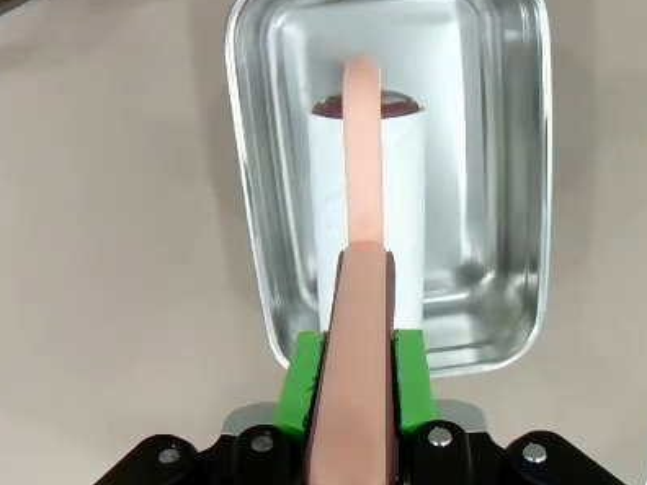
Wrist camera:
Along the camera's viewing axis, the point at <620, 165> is 11.4 inches out.
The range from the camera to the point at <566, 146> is 11.3 inches.
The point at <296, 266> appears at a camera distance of 11.9 inches.
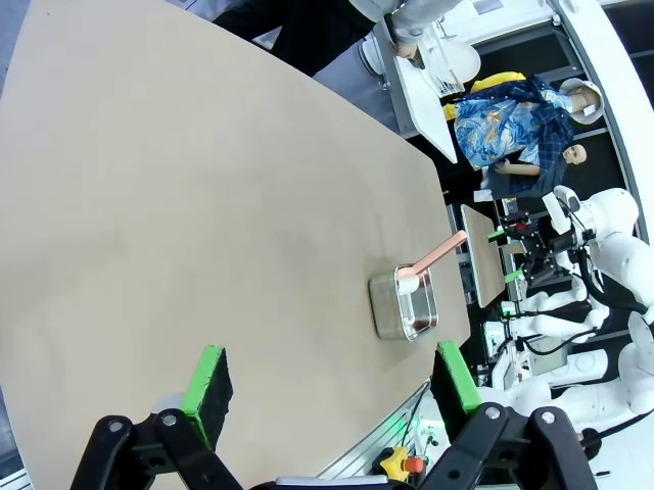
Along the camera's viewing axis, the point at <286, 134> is 20.0 inches out.
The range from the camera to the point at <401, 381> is 25.1 inches.
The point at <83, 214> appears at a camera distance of 9.8 inches.
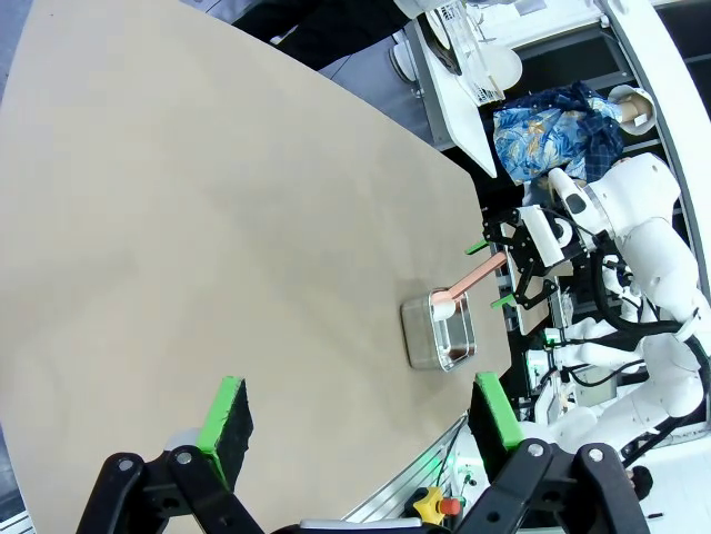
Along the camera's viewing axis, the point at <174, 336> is 11.6 inches out.
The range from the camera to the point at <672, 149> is 134.6 inches.
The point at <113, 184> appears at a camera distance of 10.7 inches.
